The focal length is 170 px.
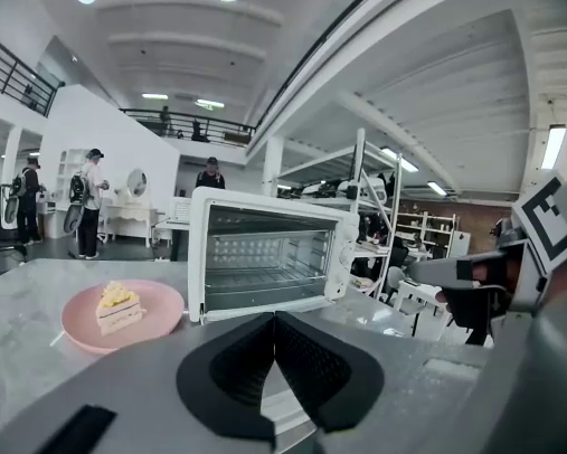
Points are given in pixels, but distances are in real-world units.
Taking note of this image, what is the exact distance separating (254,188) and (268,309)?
217.60 inches

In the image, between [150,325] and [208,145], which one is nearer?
[150,325]

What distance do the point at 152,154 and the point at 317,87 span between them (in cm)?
328.5

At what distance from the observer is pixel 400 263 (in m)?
2.339

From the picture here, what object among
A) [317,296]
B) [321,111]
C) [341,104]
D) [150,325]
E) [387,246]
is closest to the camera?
[150,325]

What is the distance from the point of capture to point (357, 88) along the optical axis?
63.23 inches

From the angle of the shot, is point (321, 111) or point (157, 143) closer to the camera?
point (321, 111)

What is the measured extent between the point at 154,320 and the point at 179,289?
0.562 ft

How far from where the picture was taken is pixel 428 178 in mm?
3570

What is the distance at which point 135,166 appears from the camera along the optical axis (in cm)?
257.2

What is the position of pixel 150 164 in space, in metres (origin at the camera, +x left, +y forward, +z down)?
(2.679, 2.766, -1.266)

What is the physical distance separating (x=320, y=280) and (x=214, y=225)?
0.323 metres

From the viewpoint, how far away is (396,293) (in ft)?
5.623

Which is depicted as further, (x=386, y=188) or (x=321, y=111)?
(x=321, y=111)

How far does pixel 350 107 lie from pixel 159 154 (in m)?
3.592

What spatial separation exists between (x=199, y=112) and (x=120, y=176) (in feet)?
11.498

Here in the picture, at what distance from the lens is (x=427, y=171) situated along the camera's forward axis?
315.3cm

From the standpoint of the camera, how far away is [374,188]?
130.3 centimetres

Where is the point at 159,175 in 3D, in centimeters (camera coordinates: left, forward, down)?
(254.3, 292.0, -107.8)

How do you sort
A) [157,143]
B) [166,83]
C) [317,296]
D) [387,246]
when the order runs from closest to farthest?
[317,296]
[387,246]
[157,143]
[166,83]

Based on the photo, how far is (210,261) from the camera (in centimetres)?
51.2

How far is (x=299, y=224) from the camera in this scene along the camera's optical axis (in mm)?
399

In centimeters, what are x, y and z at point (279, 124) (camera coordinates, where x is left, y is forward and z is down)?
(6.3, 255.1, -169.3)
